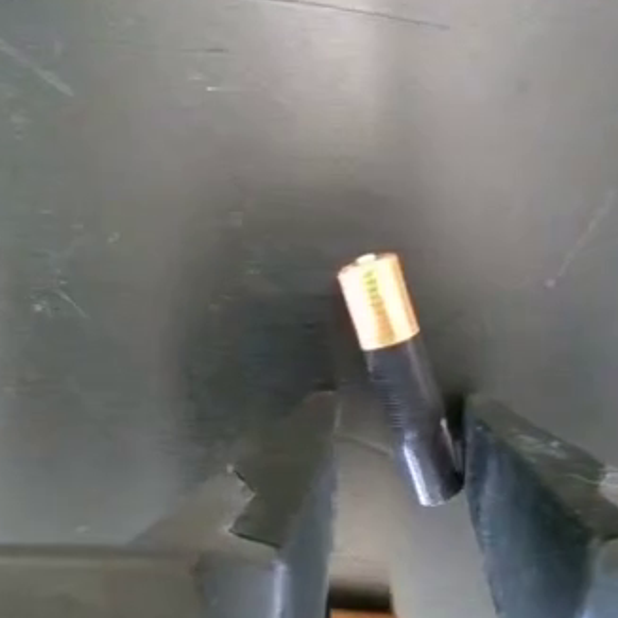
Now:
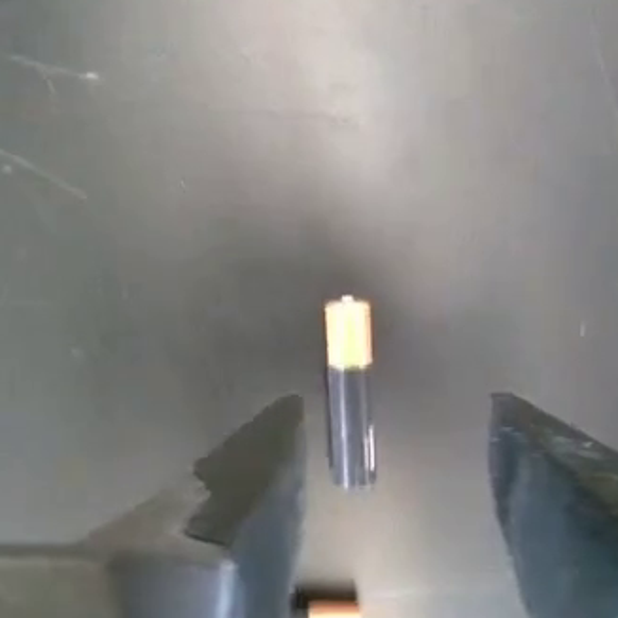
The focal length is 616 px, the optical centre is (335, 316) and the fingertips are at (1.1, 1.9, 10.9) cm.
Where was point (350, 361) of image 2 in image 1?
[389, 337]
